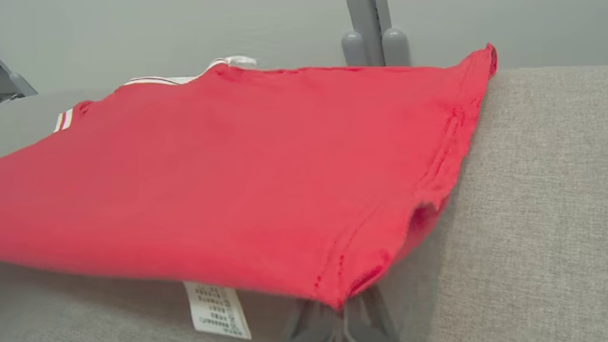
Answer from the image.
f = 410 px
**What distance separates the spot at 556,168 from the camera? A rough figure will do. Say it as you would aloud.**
Twenty-three centimetres

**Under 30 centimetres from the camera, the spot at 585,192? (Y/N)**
Y

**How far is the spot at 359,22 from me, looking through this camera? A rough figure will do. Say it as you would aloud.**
Sixty-nine centimetres

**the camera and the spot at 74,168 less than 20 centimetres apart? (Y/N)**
N

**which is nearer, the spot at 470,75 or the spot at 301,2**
The spot at 470,75

